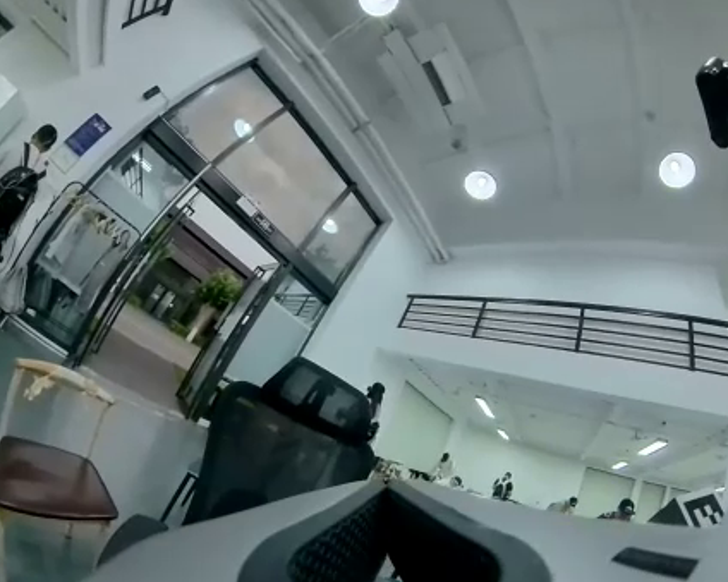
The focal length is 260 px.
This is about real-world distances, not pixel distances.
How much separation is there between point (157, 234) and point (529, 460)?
914.5 centimetres

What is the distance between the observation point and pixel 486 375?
3371 mm

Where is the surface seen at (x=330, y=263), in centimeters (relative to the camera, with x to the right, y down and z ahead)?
(-56.6, -47.0, 446.4)

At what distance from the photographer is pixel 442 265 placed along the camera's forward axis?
5373mm

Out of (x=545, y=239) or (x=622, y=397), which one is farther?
(x=545, y=239)

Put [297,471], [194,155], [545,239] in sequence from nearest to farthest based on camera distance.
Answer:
1. [297,471]
2. [194,155]
3. [545,239]

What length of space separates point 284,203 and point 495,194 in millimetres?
3824

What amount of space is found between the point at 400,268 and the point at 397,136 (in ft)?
8.49

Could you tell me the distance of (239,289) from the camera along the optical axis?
408.3 cm

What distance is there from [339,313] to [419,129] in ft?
10.57

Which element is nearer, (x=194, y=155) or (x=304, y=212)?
(x=194, y=155)

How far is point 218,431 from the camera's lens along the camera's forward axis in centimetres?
57.1

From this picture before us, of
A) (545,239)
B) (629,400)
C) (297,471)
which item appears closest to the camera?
(297,471)

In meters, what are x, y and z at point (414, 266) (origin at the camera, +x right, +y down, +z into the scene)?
(1.035, -0.512, 5.351)

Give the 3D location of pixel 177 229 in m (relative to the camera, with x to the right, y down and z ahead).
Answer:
(-2.490, -0.913, 3.197)

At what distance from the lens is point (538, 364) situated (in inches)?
110.42

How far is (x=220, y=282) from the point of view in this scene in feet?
13.25

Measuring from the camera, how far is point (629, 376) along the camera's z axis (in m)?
2.02

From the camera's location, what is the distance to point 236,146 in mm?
3359

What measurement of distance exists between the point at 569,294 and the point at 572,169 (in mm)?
2213

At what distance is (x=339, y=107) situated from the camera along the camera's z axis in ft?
12.50

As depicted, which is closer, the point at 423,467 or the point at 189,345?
the point at 189,345

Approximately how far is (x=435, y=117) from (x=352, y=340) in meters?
3.74
